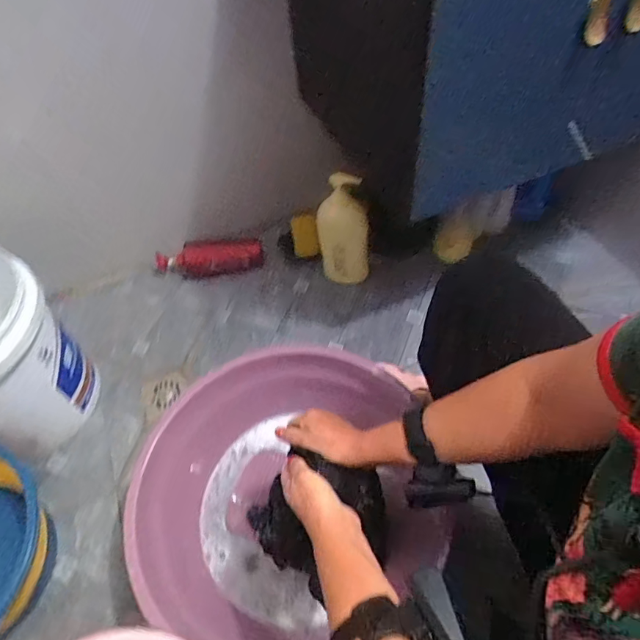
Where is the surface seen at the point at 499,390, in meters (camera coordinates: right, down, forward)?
(0.173, 0.068, 0.447)

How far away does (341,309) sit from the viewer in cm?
111.7

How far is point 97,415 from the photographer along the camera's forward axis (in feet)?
3.223

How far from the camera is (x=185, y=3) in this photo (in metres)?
0.983

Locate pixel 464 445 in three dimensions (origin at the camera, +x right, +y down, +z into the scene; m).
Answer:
(0.146, 0.127, 0.470)

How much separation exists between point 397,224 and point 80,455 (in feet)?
2.940

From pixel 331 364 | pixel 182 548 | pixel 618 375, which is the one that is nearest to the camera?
pixel 618 375

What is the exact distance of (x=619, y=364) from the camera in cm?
32.3

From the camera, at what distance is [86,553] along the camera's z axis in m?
0.841

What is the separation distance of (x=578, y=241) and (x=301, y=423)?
86.2 centimetres

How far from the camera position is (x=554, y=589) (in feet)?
1.119

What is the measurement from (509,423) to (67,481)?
0.838 meters

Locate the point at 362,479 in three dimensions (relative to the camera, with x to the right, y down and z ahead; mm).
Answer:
(54, 199, 579)

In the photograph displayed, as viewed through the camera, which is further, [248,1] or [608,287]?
[608,287]

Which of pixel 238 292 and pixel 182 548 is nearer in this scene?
pixel 182 548

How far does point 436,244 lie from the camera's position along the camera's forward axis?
115.8 cm

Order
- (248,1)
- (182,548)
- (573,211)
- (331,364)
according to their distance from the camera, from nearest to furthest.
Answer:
(182,548) < (331,364) < (248,1) < (573,211)

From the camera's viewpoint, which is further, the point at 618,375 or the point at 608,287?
the point at 608,287

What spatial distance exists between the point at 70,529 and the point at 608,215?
1.290m

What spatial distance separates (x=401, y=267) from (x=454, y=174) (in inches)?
12.75

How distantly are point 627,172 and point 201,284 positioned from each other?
3.206 feet

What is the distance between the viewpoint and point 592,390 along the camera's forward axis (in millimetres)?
407

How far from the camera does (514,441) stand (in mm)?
443
